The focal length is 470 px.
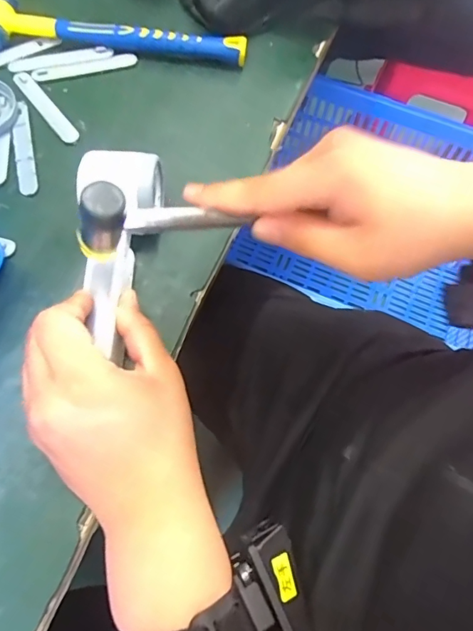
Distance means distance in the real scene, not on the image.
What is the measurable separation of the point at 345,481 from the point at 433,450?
0.234 ft

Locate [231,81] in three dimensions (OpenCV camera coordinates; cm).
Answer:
(-0.4, -21.8, 43.5)

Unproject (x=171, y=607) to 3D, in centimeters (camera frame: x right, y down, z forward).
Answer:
(-3.3, 14.9, 23.7)

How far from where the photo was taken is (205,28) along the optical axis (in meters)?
0.47

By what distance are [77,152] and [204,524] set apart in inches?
12.31

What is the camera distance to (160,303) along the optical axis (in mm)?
350

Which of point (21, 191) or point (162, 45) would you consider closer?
point (21, 191)

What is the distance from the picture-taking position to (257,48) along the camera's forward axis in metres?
0.45

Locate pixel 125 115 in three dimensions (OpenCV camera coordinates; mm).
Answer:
(-98, -176, 411)

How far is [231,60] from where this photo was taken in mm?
436

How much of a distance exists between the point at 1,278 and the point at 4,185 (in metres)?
0.08

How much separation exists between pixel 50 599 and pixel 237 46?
18.01 inches

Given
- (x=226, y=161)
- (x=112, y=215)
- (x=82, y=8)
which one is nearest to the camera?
(x=112, y=215)

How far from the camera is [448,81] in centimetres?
92.8

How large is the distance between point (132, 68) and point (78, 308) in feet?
0.91

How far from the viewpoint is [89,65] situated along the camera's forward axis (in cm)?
43.5

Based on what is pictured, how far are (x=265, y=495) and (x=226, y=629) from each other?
18.9cm

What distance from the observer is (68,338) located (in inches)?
9.69

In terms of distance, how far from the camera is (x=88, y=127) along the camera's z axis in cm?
40.7

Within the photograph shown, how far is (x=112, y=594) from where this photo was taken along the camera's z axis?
25.6 centimetres

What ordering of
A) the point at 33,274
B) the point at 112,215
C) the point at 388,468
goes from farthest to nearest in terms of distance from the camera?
the point at 33,274 > the point at 388,468 > the point at 112,215

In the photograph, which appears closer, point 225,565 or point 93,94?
point 225,565

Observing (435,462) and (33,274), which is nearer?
(435,462)
